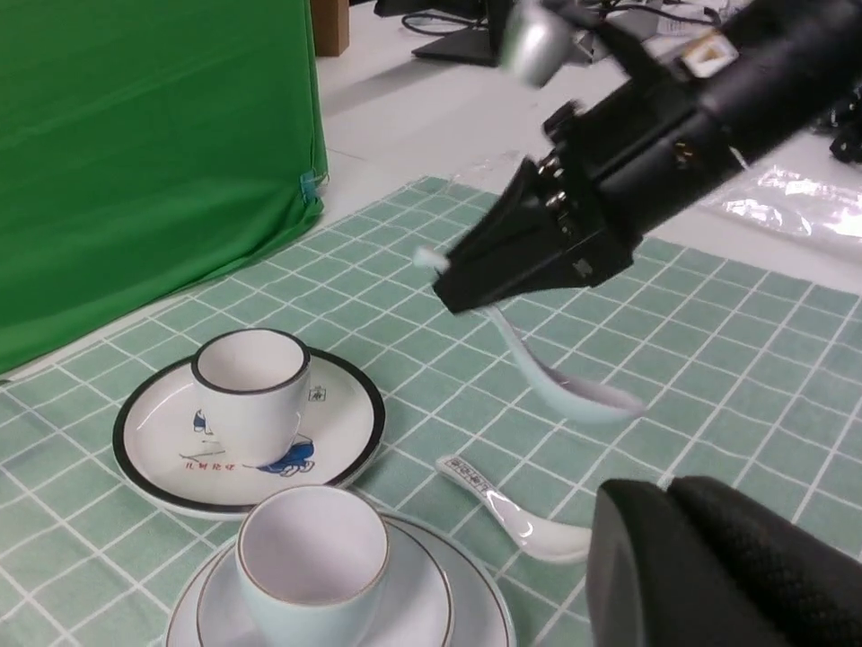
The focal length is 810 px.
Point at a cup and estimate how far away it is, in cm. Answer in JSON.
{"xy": [314, 533], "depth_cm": 41.4}
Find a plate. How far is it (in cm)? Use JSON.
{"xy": [174, 464], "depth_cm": 55.8}
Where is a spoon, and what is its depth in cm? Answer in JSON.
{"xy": [553, 542], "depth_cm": 48.1}
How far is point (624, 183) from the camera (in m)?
0.346
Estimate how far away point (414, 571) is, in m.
0.428
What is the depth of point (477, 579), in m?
0.454
